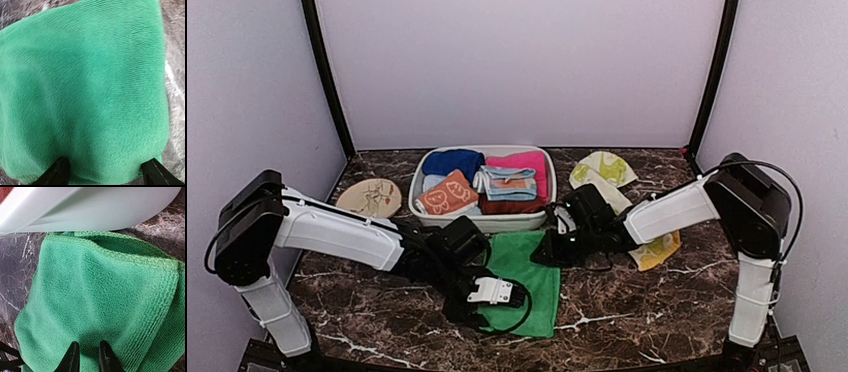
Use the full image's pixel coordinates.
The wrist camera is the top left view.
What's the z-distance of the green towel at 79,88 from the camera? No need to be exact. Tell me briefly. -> I'd say 3 inches.
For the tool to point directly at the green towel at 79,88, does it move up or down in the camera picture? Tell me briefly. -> Should be up.
